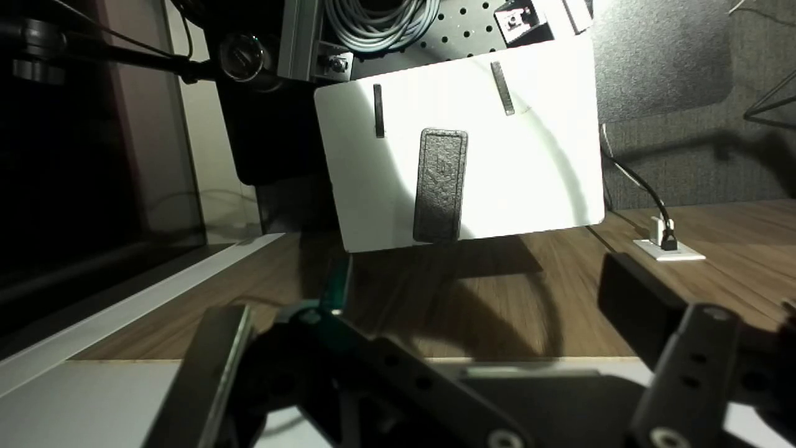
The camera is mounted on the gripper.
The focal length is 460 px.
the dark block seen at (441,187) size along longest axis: 13 cm
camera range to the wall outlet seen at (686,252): 92 cm
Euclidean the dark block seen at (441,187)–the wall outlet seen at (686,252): 68 cm
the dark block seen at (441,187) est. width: 5 cm
